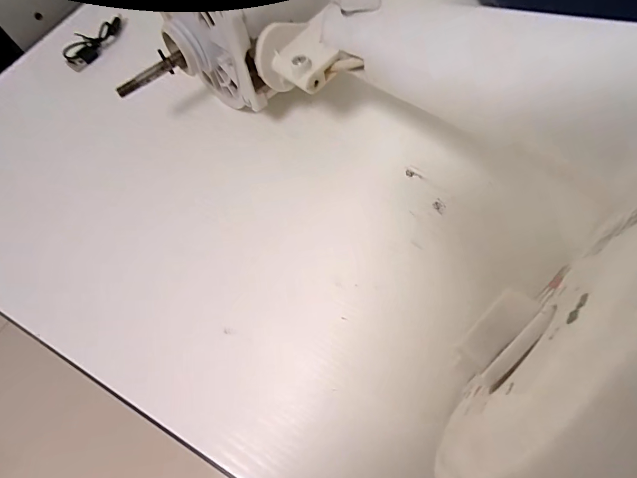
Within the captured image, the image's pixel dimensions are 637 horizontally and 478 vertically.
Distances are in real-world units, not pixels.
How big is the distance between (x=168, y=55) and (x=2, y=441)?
1.19m

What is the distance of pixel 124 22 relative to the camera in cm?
34.0

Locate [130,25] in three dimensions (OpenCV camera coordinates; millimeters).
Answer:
(-184, -209, 342)

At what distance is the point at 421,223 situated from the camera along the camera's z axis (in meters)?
0.25

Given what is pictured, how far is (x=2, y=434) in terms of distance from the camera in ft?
2.98

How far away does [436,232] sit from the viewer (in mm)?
246

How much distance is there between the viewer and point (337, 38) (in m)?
0.21

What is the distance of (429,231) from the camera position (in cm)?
24.7

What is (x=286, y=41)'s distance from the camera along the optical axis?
0.23 meters

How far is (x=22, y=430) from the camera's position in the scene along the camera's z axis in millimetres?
935

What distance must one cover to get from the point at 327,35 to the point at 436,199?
13.2 centimetres

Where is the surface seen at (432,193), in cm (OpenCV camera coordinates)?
(8.5, -3.4, 25.7)

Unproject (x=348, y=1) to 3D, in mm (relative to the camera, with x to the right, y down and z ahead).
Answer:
(18, -136, 201)

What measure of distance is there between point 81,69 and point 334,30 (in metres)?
0.25

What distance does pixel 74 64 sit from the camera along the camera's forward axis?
0.31m
